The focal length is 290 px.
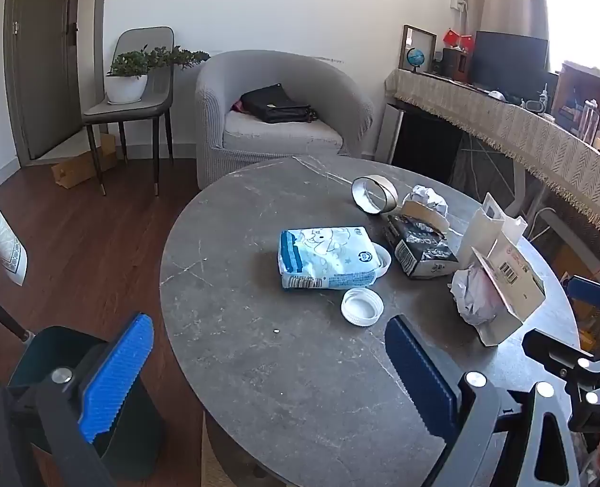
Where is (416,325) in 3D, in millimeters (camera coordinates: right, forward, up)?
(92, 210, -64)

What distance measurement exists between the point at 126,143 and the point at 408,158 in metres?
1.71

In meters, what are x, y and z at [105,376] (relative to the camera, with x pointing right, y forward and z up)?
(-0.055, 0.064, -0.040)

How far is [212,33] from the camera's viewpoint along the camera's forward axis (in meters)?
1.22

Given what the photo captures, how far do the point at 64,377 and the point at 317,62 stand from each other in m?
1.59

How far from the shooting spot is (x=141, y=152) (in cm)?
155.5

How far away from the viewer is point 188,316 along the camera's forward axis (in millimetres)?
186

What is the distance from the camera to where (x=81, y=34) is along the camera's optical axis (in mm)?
1520

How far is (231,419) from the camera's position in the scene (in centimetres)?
13.6

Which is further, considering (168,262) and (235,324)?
(168,262)

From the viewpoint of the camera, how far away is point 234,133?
101.3cm

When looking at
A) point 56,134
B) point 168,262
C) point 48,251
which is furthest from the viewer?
point 56,134

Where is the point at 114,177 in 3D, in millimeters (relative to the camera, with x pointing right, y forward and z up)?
(-1024, 1357, 363)

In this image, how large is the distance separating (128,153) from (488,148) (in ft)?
7.08

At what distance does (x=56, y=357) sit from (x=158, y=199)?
0.99 metres

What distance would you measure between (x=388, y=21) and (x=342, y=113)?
0.86 meters

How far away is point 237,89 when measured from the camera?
1.27 meters

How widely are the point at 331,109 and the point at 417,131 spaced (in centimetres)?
59.8

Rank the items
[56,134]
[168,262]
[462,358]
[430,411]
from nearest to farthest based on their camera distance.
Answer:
[430,411] < [462,358] < [168,262] < [56,134]

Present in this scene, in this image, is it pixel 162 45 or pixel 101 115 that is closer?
pixel 101 115

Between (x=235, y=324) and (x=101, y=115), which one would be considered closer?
(x=235, y=324)

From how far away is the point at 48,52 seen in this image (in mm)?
1249

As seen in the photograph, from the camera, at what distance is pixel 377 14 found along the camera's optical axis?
1.27 meters
